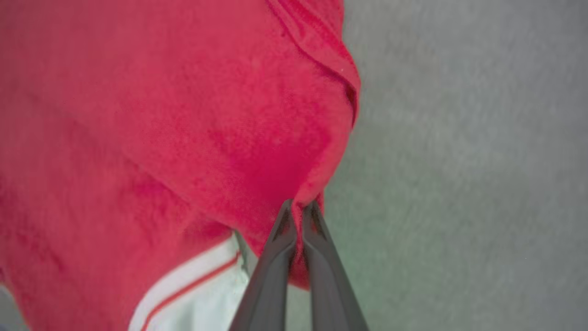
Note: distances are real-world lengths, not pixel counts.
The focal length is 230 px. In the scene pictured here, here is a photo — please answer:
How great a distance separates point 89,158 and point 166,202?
0.223ft

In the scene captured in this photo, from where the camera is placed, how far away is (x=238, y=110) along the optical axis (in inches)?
5.99

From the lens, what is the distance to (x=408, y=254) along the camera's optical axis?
0.158 m

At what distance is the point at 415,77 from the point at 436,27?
4.2cm

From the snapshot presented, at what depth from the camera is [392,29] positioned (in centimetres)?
16.1

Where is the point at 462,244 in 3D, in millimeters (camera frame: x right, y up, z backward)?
(121, -57, -159)

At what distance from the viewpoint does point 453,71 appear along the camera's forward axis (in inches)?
6.31

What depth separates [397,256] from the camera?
6.21 inches

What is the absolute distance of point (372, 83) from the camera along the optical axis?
0.159 meters

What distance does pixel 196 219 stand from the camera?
0.154m

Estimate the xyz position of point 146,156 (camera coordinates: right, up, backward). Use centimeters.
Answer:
(-9.9, 0.6, -15.3)

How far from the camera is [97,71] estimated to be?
0.157 metres

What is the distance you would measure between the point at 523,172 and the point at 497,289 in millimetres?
89

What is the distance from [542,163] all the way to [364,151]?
0.455 feet

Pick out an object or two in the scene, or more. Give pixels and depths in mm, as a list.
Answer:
- garment (161, 115): 155 mm
